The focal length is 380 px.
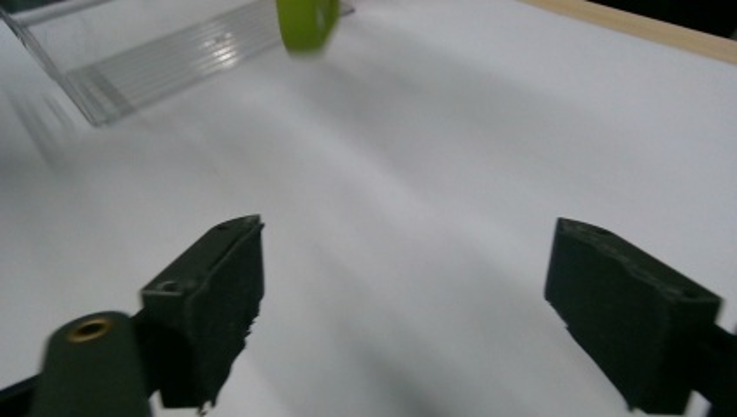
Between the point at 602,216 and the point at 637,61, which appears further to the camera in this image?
the point at 637,61

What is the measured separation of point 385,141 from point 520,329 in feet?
0.448

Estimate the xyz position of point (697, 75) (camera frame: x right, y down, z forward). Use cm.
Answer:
(23.9, -9.6, 27.2)

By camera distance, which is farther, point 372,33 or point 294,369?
point 372,33

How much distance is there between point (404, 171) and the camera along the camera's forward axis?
227 mm

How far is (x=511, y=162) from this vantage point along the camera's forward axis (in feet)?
0.743

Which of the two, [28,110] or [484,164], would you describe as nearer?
[484,164]

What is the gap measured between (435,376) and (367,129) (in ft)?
0.521

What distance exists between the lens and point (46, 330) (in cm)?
17.4

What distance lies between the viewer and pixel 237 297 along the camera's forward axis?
0.079m

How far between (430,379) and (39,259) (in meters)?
0.210

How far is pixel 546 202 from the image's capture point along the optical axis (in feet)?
0.676

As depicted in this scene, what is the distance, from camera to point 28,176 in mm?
241

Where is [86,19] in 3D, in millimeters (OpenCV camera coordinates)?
(-287, -192, 382)

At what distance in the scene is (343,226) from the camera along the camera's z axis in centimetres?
20.2

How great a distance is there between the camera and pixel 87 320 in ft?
0.203

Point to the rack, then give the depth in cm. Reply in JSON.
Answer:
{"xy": [157, 59], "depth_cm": 32.5}

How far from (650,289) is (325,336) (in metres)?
0.128
